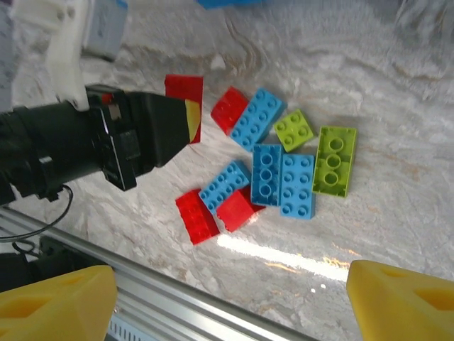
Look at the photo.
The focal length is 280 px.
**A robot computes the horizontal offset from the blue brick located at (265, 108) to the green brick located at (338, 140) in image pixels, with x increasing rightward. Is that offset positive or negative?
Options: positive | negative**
positive

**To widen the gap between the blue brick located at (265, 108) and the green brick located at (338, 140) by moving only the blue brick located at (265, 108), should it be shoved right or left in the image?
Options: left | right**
left

